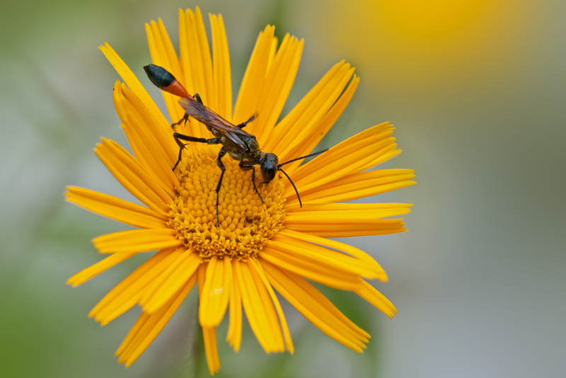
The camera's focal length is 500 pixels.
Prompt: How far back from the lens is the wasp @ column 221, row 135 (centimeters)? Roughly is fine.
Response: 6 cm.

